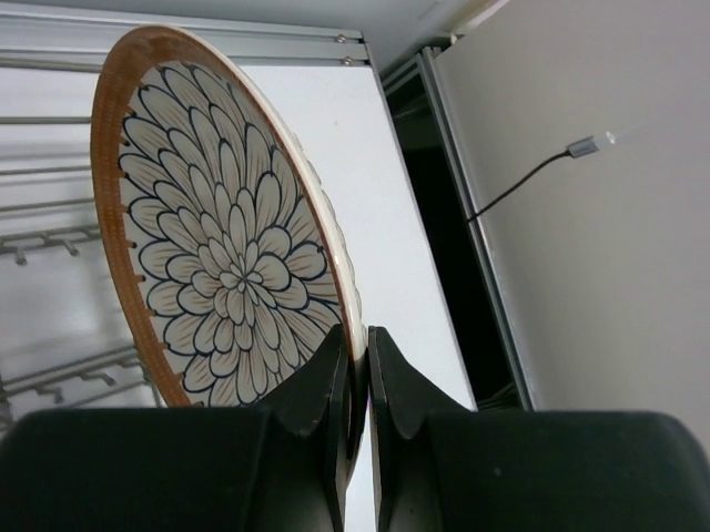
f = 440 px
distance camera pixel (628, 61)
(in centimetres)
around 52.6 centimetres
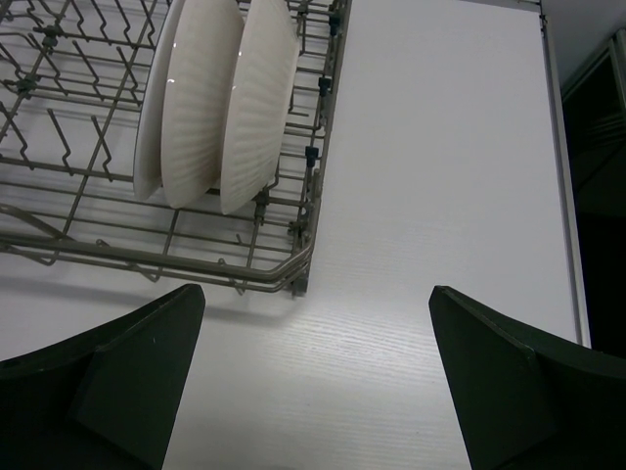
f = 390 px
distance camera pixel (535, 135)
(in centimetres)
around 52.5 centimetres
